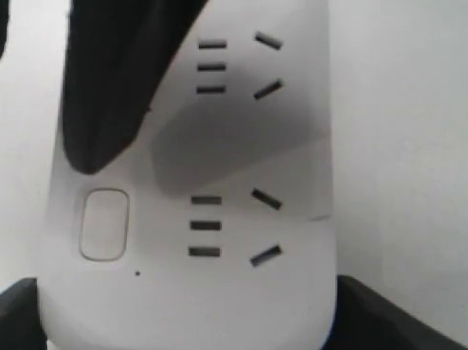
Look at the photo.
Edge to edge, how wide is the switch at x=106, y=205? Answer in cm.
I'd put it at 1.1cm.
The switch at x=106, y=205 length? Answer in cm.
Around 1.8cm long.
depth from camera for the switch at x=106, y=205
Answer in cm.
I'd estimate 11.7cm.
